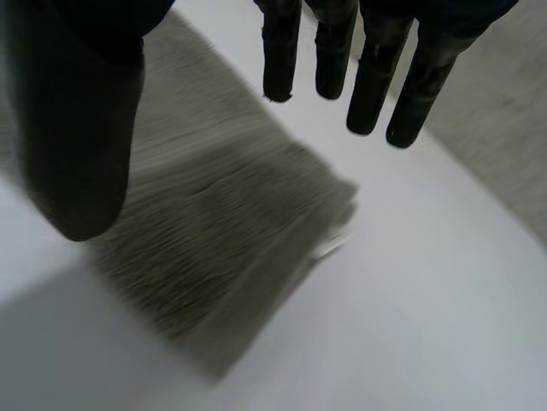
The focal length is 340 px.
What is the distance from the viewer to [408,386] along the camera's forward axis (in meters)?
0.264

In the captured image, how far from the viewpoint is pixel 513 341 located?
0.367m

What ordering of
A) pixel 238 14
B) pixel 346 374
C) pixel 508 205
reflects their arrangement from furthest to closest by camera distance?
pixel 508 205
pixel 238 14
pixel 346 374

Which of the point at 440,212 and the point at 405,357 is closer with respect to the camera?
the point at 405,357

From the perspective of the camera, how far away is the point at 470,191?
20.50 inches

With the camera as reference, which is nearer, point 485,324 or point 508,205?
point 485,324

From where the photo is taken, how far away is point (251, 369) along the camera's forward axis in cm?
21.3

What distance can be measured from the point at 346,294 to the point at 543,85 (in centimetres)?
44.4

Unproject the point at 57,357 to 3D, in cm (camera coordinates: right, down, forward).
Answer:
(-10.8, 7.8, 16.9)

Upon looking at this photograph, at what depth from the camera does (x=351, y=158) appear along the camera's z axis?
0.383 m

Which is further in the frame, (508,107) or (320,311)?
(508,107)

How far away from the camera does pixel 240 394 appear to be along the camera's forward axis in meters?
0.202

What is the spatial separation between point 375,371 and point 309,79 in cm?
34.1

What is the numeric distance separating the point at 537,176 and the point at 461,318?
1.054 ft

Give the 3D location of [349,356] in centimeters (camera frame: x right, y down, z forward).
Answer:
(5.9, 11.6, 25.2)

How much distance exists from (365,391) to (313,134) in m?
0.247

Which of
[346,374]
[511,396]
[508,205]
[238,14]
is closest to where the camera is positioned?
[346,374]

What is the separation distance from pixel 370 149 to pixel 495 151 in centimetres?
26.0

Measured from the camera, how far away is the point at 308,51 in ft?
1.577

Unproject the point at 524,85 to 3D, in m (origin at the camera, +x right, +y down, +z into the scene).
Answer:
(0.366, -0.169, 0.480)

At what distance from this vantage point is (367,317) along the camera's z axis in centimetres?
28.0

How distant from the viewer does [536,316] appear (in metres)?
0.418

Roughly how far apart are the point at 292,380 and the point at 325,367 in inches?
1.14
